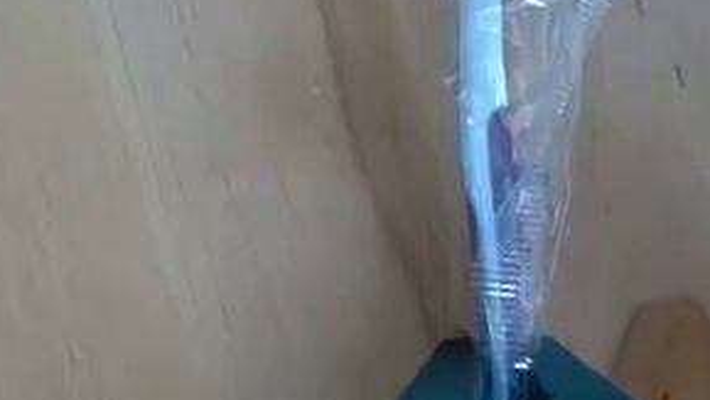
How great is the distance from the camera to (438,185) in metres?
0.10

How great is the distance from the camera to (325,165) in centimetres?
10.4

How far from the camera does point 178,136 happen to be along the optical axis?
0.11 m

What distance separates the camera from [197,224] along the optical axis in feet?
0.35

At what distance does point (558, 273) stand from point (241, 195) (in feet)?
0.14

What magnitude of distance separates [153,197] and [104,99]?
0.01 metres

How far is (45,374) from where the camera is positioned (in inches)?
4.43

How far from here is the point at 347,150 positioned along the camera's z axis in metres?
0.10

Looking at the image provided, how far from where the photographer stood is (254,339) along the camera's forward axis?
0.11 metres

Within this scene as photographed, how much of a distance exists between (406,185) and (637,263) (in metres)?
0.03

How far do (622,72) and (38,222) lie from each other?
0.08 m

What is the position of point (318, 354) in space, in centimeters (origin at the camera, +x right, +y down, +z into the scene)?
(-0.5, 2.0, 10.4)

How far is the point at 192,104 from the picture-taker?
0.11 meters

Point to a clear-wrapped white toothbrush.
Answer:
[495, 84]

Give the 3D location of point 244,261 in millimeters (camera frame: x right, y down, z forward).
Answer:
(-14, 8, 106)
